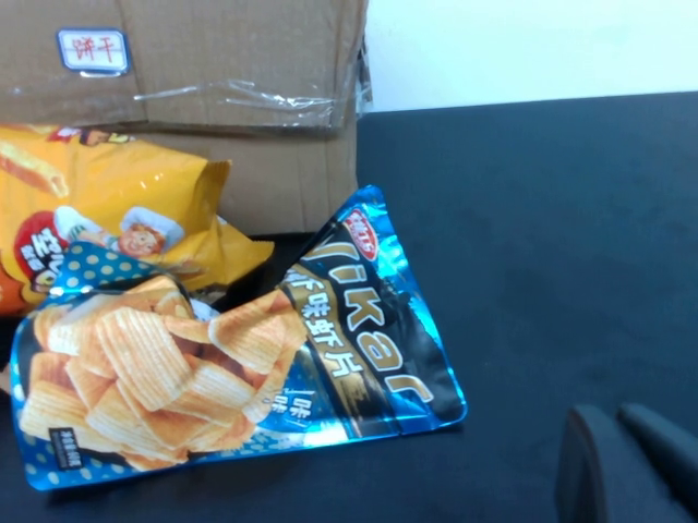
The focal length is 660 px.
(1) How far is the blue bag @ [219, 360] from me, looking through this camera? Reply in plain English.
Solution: I'd say 34.0 centimeters.
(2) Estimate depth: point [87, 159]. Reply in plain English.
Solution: Close to 34.7 centimeters.
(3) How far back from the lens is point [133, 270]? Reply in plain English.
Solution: 36.0 centimeters or so.
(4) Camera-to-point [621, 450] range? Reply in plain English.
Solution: Its depth is about 9.7 centimeters.
